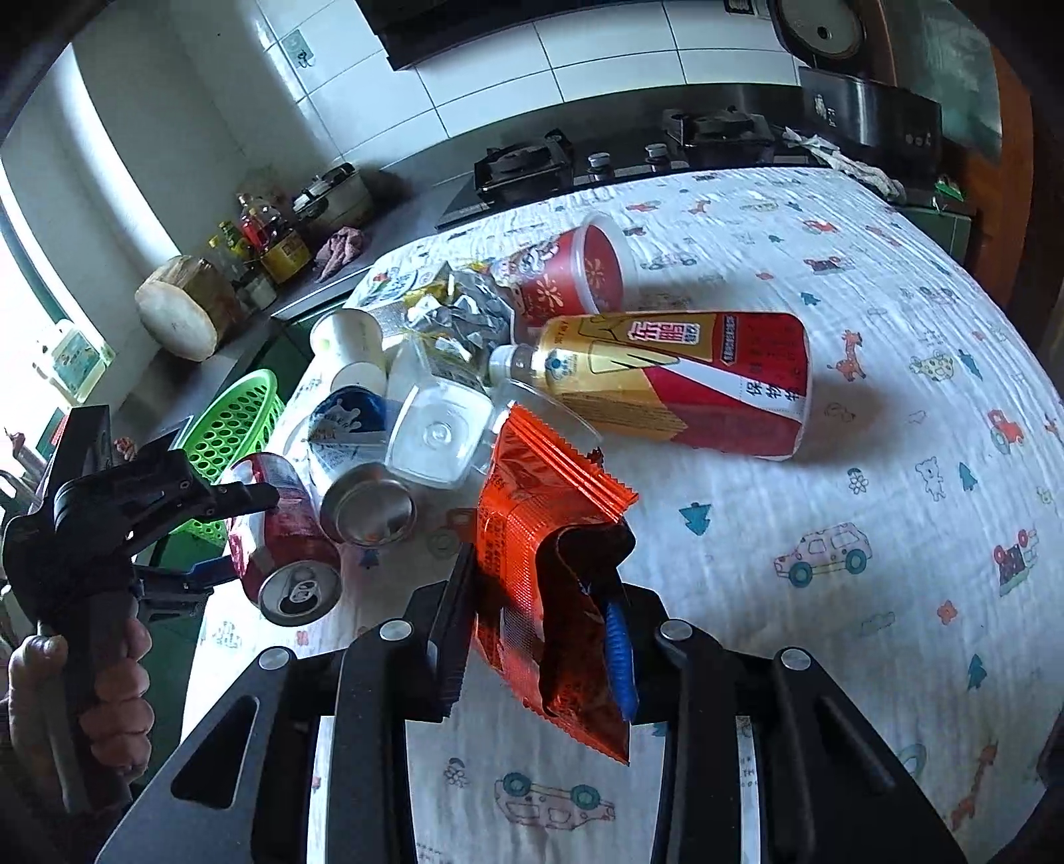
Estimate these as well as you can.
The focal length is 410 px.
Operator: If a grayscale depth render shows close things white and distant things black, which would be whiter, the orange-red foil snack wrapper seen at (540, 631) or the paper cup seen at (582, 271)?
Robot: the orange-red foil snack wrapper
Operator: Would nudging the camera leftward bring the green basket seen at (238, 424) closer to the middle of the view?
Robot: yes
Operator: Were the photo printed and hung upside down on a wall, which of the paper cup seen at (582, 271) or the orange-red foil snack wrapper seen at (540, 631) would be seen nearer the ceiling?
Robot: the orange-red foil snack wrapper
